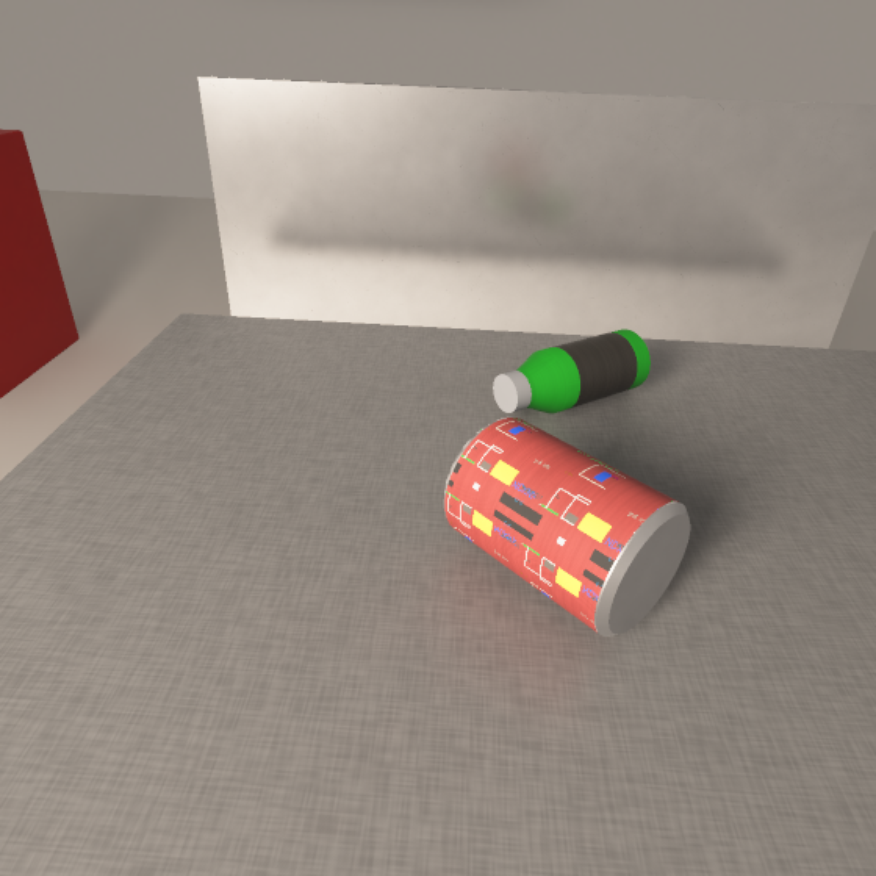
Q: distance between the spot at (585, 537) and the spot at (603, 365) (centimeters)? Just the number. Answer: 23.8
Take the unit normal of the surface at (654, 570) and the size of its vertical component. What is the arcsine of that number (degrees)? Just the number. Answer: 0
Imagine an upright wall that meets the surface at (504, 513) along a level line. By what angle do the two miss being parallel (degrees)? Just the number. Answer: 23
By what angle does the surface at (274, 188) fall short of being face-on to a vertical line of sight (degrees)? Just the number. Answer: 90
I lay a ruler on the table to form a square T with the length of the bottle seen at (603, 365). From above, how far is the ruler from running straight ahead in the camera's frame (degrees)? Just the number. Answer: 32
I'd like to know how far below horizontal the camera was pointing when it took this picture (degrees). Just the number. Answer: 32
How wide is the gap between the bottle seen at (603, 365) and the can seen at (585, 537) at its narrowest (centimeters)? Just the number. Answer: 8.7
